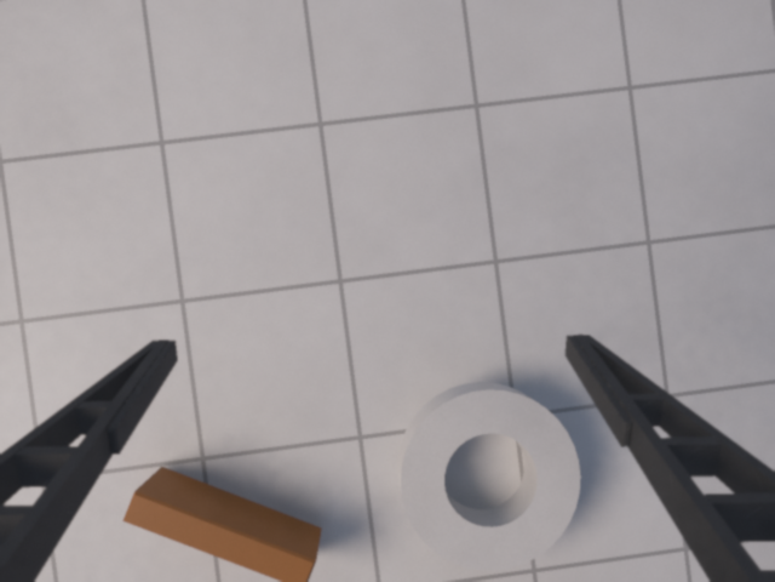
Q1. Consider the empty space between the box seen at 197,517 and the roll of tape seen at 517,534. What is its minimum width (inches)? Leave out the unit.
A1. 1.2

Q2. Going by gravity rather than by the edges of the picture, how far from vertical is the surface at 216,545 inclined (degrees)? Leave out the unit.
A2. 90

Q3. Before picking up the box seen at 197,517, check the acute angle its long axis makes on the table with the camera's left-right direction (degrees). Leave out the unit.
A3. 22

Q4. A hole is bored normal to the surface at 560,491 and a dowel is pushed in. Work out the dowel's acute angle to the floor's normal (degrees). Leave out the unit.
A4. 0

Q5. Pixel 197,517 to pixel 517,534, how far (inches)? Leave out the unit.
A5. 4.2

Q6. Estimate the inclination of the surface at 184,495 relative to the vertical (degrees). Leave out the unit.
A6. 0

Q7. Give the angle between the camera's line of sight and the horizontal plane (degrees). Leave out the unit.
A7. 88

